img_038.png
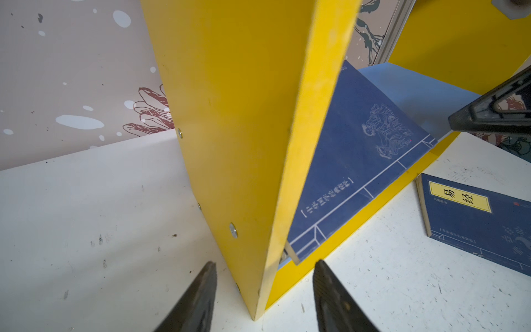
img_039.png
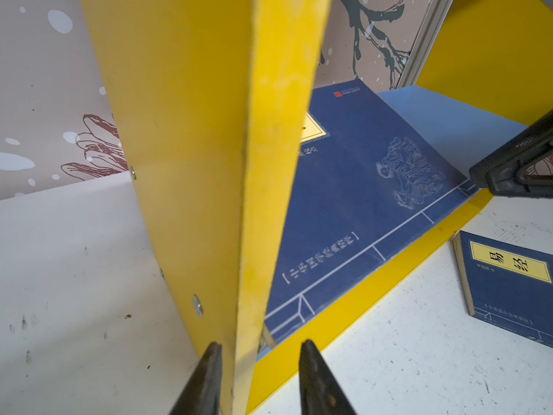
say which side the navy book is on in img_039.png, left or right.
right
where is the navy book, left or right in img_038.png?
right
